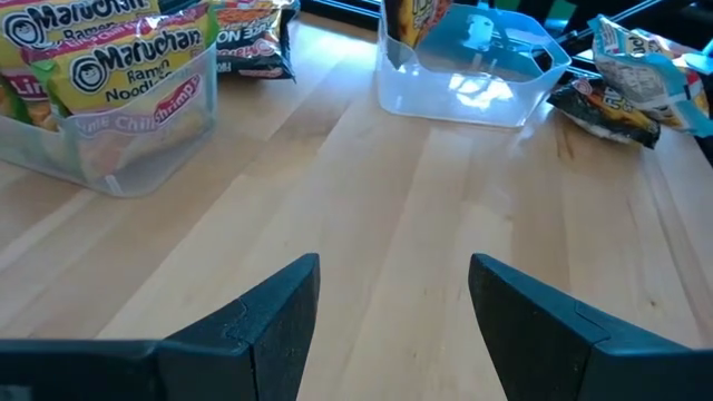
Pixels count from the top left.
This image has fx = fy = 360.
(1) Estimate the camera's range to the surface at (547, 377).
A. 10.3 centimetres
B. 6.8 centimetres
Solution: B. 6.8 centimetres
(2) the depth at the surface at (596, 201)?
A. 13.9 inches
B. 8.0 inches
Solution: A. 13.9 inches
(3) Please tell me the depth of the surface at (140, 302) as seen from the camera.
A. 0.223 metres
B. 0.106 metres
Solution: A. 0.223 metres
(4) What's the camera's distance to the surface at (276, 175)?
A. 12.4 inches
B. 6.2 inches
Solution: A. 12.4 inches
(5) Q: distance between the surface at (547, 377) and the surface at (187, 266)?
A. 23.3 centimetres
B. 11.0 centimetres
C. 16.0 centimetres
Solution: A. 23.3 centimetres
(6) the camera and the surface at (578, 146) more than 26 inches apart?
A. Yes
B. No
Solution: B. No
